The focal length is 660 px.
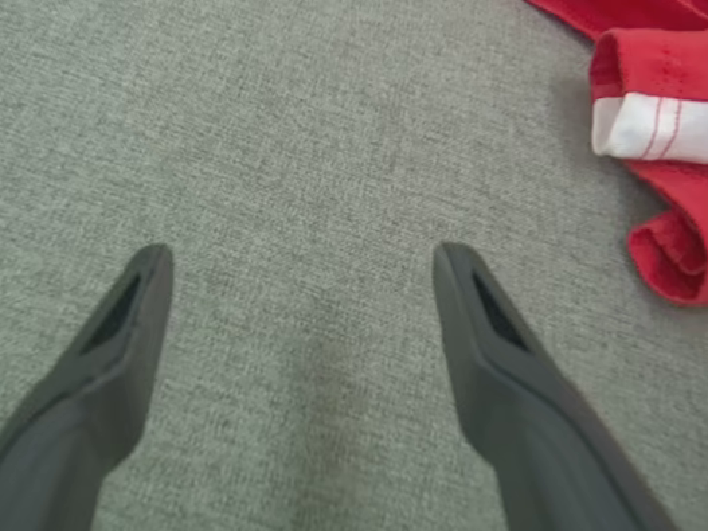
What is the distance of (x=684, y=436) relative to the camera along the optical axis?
0.516 ft

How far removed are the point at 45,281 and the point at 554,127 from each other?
0.144 meters

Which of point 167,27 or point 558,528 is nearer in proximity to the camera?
point 558,528

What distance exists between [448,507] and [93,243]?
8.8cm

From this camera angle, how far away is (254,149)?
15.8 centimetres

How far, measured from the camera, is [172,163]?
148 mm

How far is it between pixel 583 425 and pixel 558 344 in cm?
8.7

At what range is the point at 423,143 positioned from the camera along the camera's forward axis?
175mm

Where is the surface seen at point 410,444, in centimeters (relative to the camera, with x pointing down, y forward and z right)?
(3.6, 13.7, 1.1)

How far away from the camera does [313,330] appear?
0.141 meters

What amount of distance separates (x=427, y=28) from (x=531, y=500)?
0.161m

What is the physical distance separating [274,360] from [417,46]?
0.109m

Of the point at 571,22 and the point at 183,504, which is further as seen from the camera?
the point at 571,22

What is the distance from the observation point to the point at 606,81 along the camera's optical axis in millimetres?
190

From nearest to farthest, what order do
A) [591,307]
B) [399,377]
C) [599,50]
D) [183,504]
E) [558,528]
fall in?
[558,528], [183,504], [399,377], [591,307], [599,50]

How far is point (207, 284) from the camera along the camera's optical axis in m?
0.139

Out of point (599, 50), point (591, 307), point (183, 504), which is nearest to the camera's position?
point (183, 504)

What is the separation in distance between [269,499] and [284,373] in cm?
2.4

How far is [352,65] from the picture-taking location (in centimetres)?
18.2

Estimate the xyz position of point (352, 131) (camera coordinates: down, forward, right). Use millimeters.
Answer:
(-35, 169, -1)

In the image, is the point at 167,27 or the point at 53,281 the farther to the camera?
the point at 167,27

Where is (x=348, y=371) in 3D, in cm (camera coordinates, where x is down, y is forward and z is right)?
(2.2, 14.0, -0.2)

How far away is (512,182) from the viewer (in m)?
0.178
